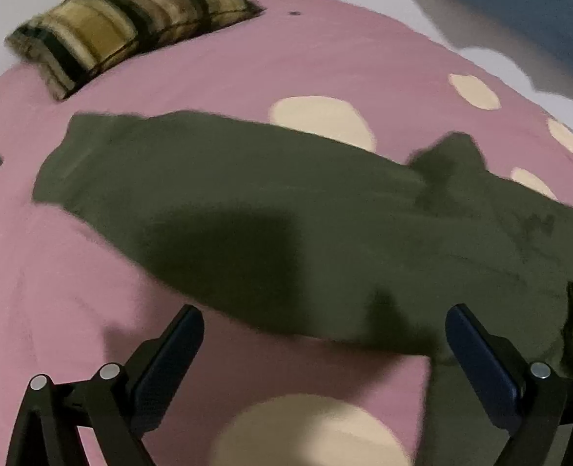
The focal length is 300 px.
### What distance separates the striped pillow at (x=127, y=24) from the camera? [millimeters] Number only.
290

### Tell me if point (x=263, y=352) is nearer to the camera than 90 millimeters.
No

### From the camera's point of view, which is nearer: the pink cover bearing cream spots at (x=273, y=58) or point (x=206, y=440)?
point (x=206, y=440)

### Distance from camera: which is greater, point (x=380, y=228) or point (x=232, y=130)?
point (x=232, y=130)

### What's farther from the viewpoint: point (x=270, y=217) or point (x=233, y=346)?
point (x=270, y=217)

